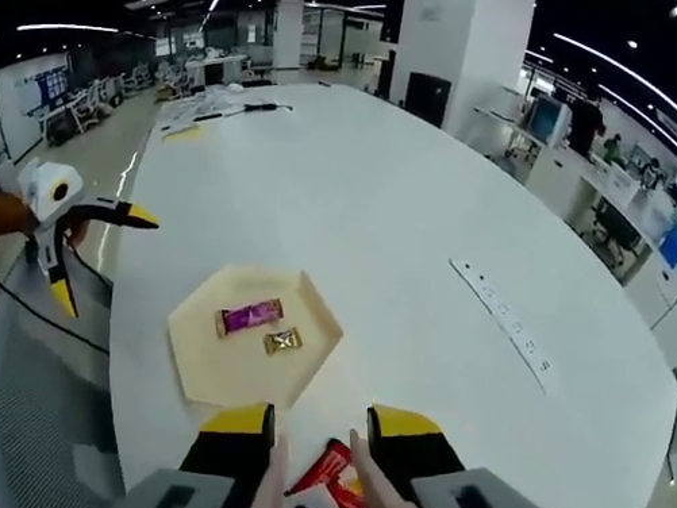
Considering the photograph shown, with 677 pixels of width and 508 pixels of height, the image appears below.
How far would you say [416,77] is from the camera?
2.337 metres

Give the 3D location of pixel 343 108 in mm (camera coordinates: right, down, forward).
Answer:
(31, -671, 1194)

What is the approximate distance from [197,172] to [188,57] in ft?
20.508

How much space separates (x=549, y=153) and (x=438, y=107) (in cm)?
118.5

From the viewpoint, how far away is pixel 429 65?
240.4 centimetres

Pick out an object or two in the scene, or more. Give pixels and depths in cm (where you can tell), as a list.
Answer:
- grey mesh chair (31, 428)
- purple wrapped candy (250, 318): 34.1 cm
- white power strip (504, 328): 39.8 cm
- pale hexagonal tray (210, 369): 29.8 cm

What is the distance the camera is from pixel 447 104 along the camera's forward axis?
7.905ft

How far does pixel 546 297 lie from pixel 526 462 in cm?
33.8

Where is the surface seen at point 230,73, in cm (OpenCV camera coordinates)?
(-190.8, -339.1, 422.9)

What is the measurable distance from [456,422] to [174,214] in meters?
0.607

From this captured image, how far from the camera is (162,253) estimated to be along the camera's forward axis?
433mm

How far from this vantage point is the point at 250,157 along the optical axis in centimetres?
72.0

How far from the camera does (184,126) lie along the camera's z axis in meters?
0.897

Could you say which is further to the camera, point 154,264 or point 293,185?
point 293,185

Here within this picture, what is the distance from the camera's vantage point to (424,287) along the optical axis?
0.445 metres

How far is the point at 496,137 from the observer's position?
2704 millimetres

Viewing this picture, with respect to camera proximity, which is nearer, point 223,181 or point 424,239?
point 424,239

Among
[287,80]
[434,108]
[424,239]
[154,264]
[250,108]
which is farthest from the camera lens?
[287,80]
